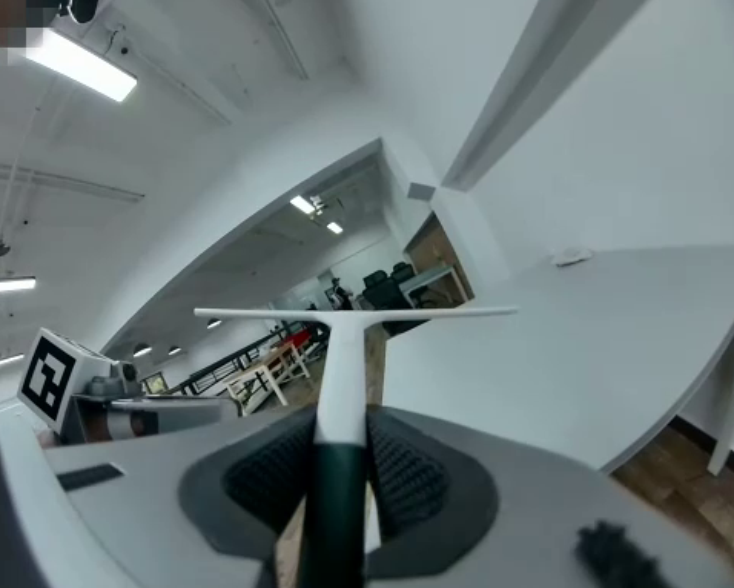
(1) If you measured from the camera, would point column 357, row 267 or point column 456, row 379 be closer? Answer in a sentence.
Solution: Depth-wise, of point column 357, row 267 and point column 456, row 379, the nearer is point column 456, row 379.
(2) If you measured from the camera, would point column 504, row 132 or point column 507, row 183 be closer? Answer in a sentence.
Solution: Depth-wise, of point column 504, row 132 and point column 507, row 183, the nearer is point column 504, row 132.
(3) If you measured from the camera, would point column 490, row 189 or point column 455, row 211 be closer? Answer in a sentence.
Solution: Depth-wise, of point column 490, row 189 and point column 455, row 211, the nearer is point column 490, row 189.
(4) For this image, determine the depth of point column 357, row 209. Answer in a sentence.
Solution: Looking through the camera, point column 357, row 209 is about 18.3 ft away.
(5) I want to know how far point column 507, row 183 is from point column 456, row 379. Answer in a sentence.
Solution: Taking depth into account, point column 507, row 183 and point column 456, row 379 are 3.9 ft apart.
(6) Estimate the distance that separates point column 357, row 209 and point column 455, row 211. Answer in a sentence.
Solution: The vector from point column 357, row 209 to point column 455, row 211 has a length of 13.8 ft.
